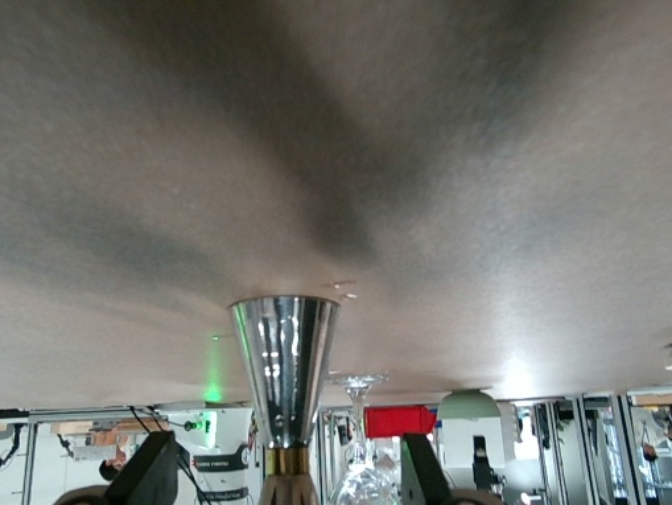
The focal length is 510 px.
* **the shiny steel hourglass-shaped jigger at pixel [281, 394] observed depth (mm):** 162
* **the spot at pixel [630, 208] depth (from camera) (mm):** 110
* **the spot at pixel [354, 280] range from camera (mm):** 156
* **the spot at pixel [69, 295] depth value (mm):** 153
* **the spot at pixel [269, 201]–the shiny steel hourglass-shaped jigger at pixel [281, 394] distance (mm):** 85
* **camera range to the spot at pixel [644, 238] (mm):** 130
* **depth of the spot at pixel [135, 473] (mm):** 124
